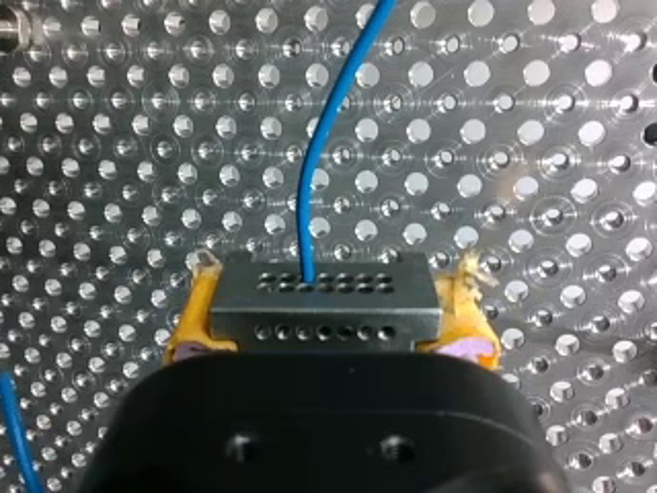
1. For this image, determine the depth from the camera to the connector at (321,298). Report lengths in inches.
4.8 in
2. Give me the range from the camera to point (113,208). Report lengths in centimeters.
28.3 cm
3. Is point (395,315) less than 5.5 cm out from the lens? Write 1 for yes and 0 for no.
0
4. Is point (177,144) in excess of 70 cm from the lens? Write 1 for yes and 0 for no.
0
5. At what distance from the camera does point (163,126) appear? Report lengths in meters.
0.263 m
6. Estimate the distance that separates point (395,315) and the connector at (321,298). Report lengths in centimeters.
1.5 cm
